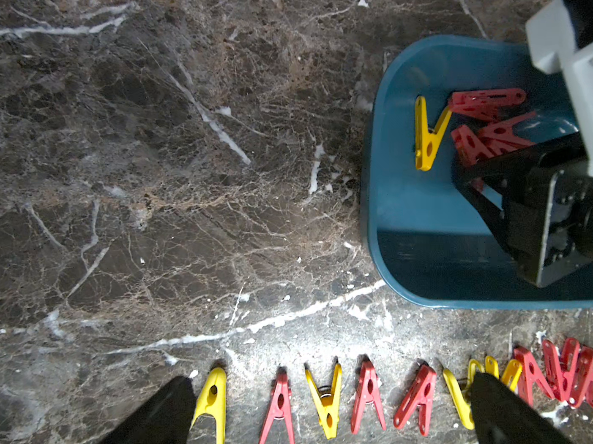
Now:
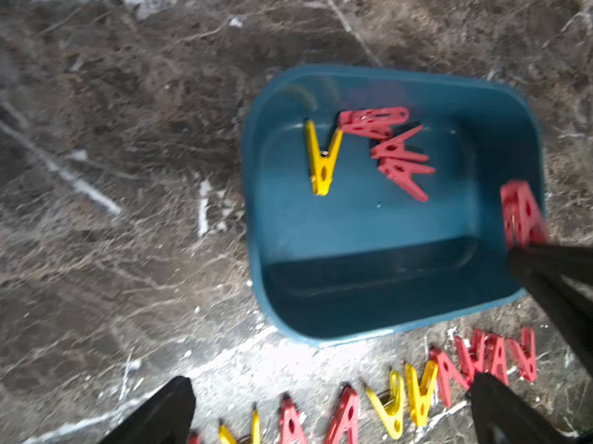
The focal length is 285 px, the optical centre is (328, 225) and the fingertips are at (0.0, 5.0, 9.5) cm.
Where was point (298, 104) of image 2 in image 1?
[418, 77]
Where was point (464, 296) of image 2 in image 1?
[557, 291]
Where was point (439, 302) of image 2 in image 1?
[528, 290]
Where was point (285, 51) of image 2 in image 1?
[404, 31]
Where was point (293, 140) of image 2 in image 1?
[404, 114]
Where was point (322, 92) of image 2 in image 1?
[441, 69]
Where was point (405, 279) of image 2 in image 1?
[489, 267]
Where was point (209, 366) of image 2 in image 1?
[303, 314]
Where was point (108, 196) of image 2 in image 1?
[242, 148]
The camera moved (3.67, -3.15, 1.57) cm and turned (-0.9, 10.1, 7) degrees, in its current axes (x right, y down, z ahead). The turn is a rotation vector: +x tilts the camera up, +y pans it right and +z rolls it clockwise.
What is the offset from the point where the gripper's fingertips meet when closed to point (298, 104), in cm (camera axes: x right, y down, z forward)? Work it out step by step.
In image 1: (418, 77)
Lens distortion: small
With the camera's turn undone = (418, 77) rotated by (0.9, -10.1, -7) degrees = (348, 70)
Disparity in x = 348 - 298 = 50 px
Pixels from centre = 348 - 328 = 20 px
Depth = (focal length · move right - pixels from centre · move ahead) / disparity = (285 · 3.67 - 20 · 1.57) / 50 = (1045.95 - 31.4) / 50 = 1014.55 / 50 = 20.3 cm
Right of the camera ≈ -2.1 cm
Down from the camera ≈ -8.2 cm
From the fingertips = (right, down, depth) - fingertips = (-2.1, -8.2, 20.3) - (0.0, 5.0, 9.5) = (-2.1, -13.2, 10.8) cm
If I closed now, would that point be between the fingertips? no
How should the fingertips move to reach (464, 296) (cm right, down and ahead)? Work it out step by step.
In image 1: (557, 291)
Lens distortion: small
With the camera's turn undone = (557, 291) rotated by (0.9, -10.1, -7) degrees = (489, 257)
Disparity in y = 257 - 296 = -39 px
Pixels from centre = 257 - 225 = 32 px
Depth = (focal length · move down - pixels from centre · move ahead) / disparity = (285 · (-3.15) - 32 · 1.57) / (-39) = (-897.75 - 50.24) / (-39) = -947.99 / (-39) = 24.3 cm
Right of the camera ≈ 11.6 cm
Down from the camera ≈ 5.6 cm
From the fingertips = (right, down, depth) - fingertips = (11.6, 5.6, 24.3) - (0.0, 5.0, 9.5) = (11.6, 0.6, 14.8) cm
If I closed now, would that point be between the fingertips? no
